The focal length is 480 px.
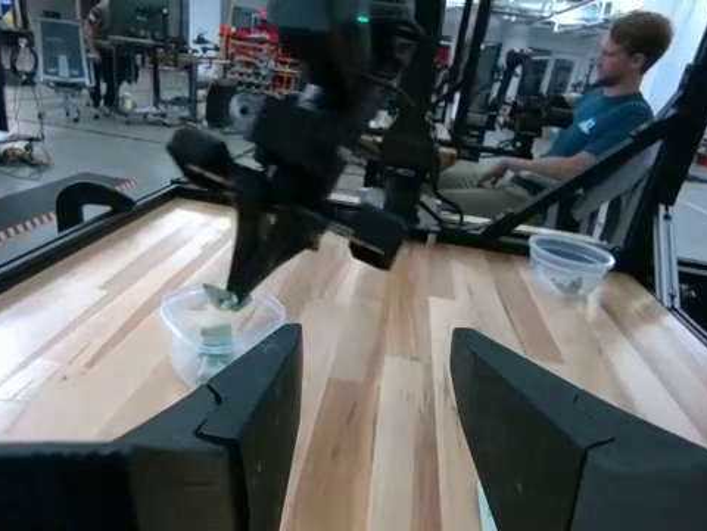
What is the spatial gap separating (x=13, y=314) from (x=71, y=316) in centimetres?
4.7

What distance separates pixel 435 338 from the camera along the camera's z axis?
479 mm

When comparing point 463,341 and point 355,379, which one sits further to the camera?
point 355,379

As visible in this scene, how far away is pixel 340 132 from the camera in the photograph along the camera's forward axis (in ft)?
1.072

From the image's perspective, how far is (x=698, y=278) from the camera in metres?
0.702

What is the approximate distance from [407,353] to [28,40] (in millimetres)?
4604

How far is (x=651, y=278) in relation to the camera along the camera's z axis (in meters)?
0.707

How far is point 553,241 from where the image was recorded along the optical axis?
2.239 feet

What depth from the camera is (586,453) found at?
0.058 meters

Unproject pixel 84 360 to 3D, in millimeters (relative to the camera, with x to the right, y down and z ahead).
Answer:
(-211, 74, 365)

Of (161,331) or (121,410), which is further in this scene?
(161,331)

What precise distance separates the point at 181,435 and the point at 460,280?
22.97 inches

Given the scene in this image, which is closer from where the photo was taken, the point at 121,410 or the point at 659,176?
the point at 121,410

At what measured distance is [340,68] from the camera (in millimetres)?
327

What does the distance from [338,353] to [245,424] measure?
369mm

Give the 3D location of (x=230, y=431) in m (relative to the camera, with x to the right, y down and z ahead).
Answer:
(-0.016, 0.022, 0.062)

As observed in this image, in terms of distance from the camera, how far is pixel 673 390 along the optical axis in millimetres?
451

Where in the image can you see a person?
[603, 102]
